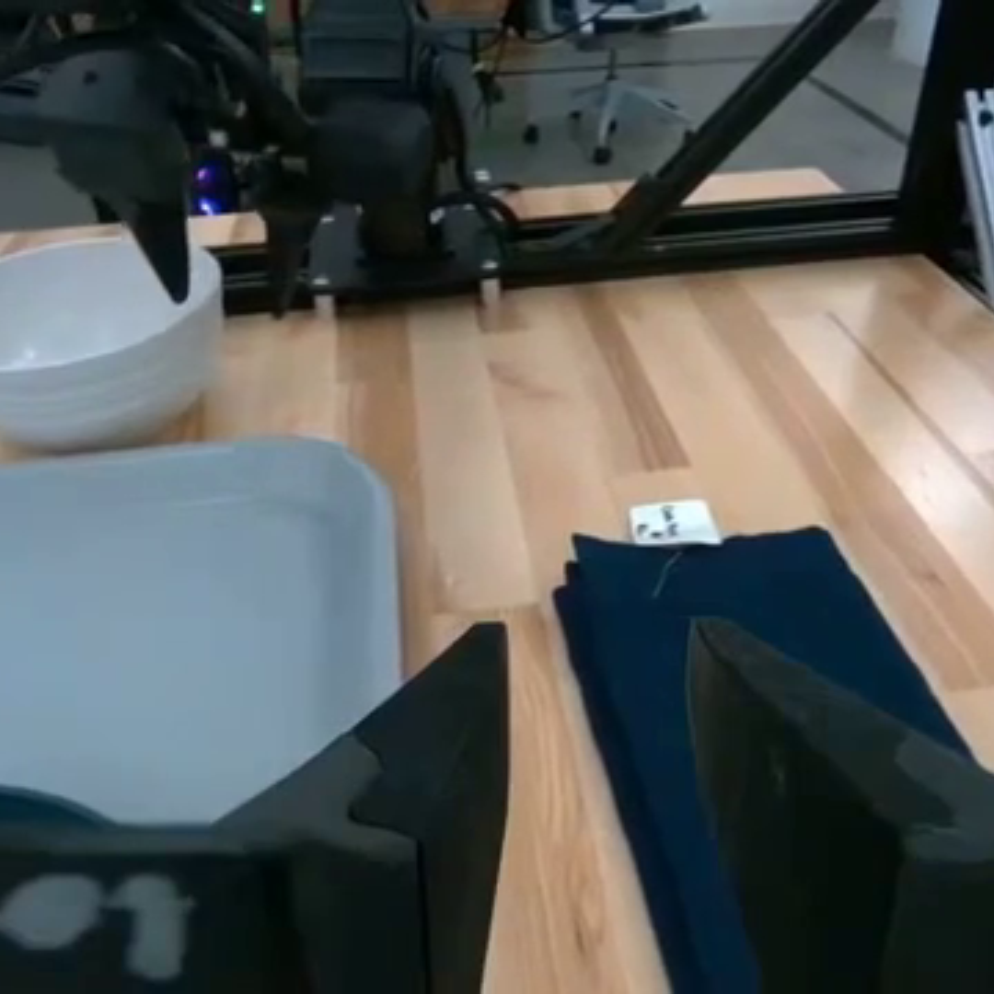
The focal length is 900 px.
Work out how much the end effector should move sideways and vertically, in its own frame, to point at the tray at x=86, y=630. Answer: The alignment correction needed for the tray at x=86, y=630 in the gripper frame is 18.8 centimetres to the left and 11.5 centimetres down.
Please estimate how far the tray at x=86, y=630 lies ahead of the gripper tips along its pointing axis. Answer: 22.4 centimetres forward.
